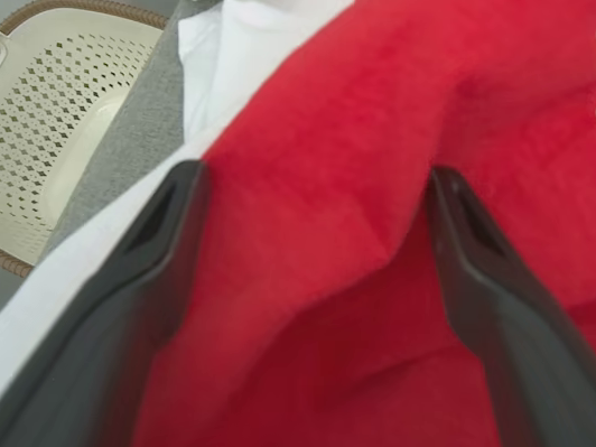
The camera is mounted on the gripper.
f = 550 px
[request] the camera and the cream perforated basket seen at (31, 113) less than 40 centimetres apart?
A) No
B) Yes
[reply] A
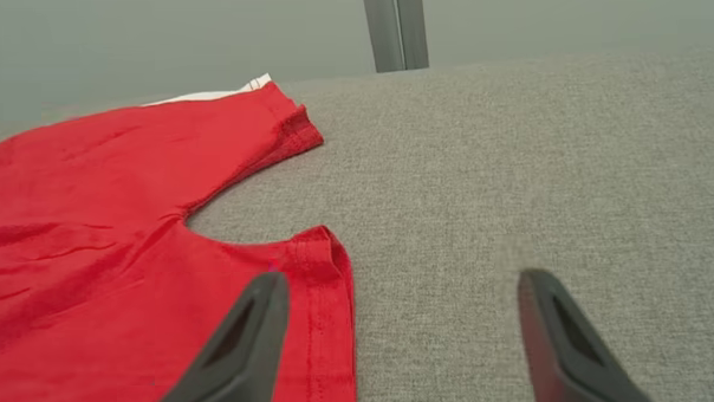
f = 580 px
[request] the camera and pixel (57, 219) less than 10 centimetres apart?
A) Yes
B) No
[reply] B
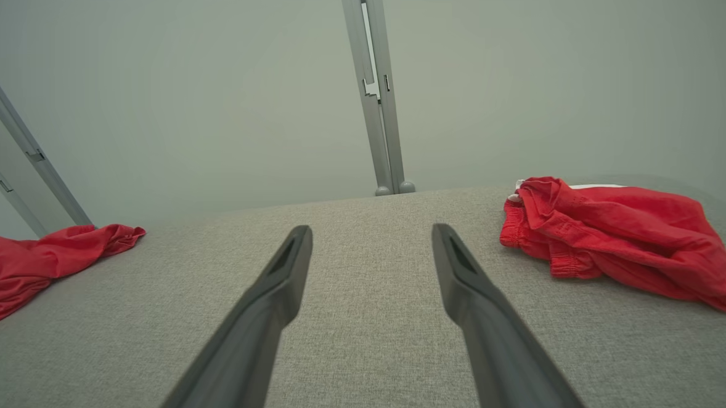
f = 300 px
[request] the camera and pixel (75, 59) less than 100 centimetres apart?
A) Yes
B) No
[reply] A
